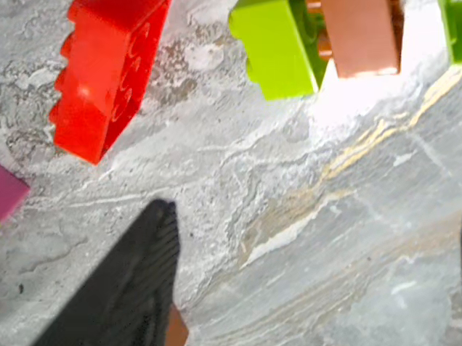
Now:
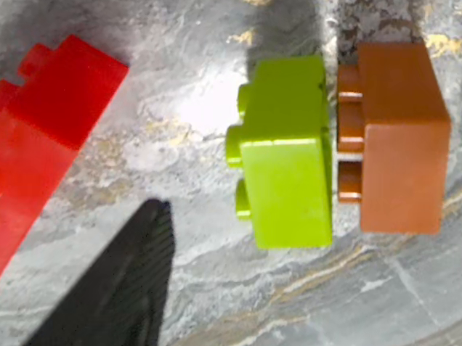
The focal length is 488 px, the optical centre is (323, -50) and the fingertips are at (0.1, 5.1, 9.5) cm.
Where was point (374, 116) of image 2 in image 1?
out of view
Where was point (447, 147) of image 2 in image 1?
[396, 5]
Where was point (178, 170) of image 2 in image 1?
[226, 67]
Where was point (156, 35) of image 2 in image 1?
out of view
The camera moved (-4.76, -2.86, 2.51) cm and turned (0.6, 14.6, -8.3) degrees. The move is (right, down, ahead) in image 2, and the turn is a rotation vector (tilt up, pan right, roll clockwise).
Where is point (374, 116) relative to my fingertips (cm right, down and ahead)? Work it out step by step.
Match in image 1: out of view, so can't triangulate
Estimated depth ≈ 11.1 cm
Right of the camera ≈ 1.2 cm
Down from the camera ≈ 3.5 cm
Offset = (right, down, depth) − fingertips = (1.2, 3.5, 11.1) − (0.1, 5.1, 9.5) = (1.1, -1.6, 1.6) cm
Would closing now pinch that exact spot? no
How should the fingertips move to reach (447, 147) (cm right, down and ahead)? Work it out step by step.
Match in image 1: (396, 5)
Lens distortion: small
Corrected for the turn = (396, 5) rotated by (-0.6, -14.6, 8.3) degrees = (262, 11)
Parallax in x = 262 − 447 = -185 px
Pixels from centre = 262 − 323 = -61 px
Depth = (focal length × move right − pixels from centre × move ahead) / parallax = (488 × (-4.76) − (-61) × 2.51) / (-185) = (-2322.88 − (-153.11)) / (-185) = -2169.77 / (-185) = 11.7 cm
Right of the camera ≈ 3.0 cm
Down from the camera ≈ 4.4 cm
Offset = (right, down, depth) − fingertips = (3.0, 4.4, 11.7) − (0.1, 5.1, 9.5) = (2.9, -0.7, 2.2) cm
Would closing now pinch that exact spot? no
